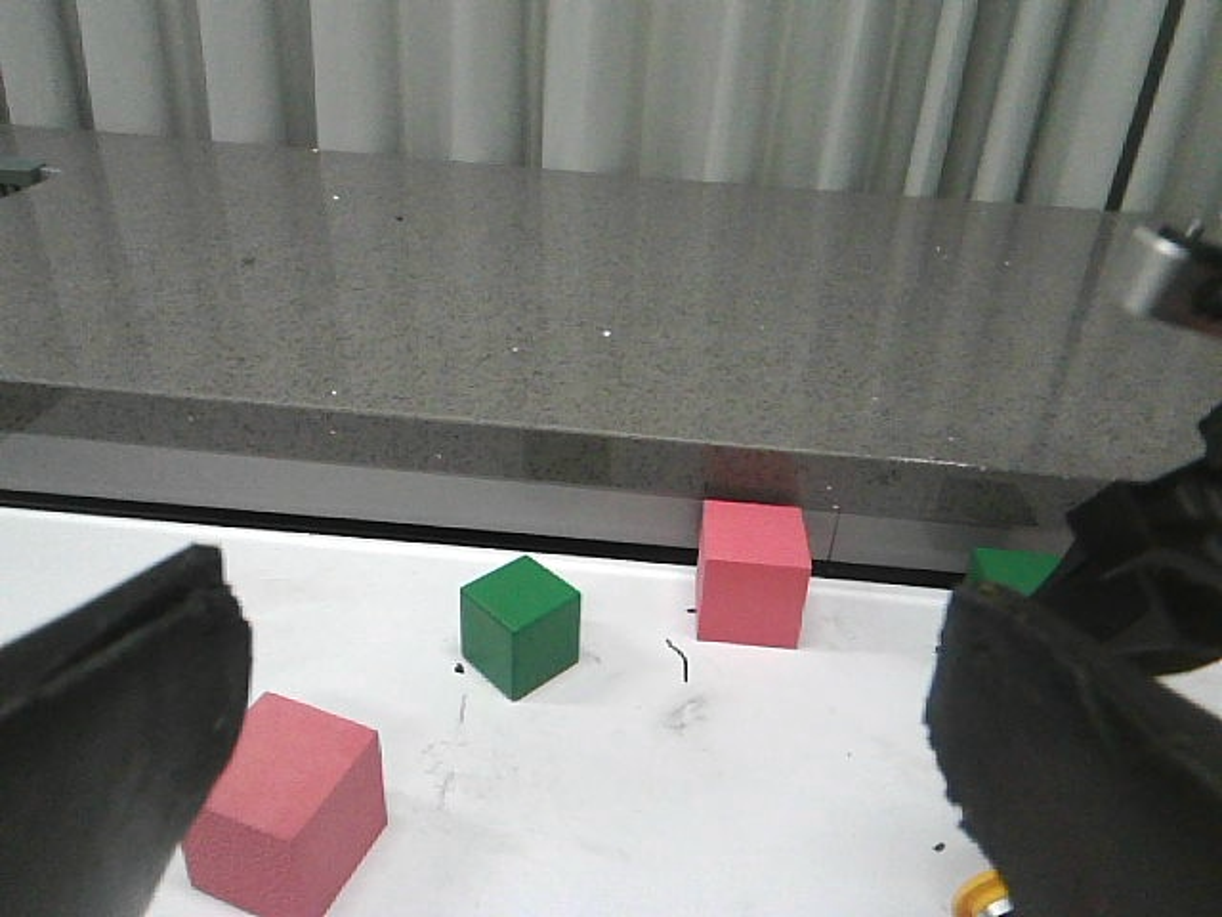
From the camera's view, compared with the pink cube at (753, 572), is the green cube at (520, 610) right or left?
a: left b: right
a
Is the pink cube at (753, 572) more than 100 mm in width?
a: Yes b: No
b
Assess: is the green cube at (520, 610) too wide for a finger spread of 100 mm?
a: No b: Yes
a
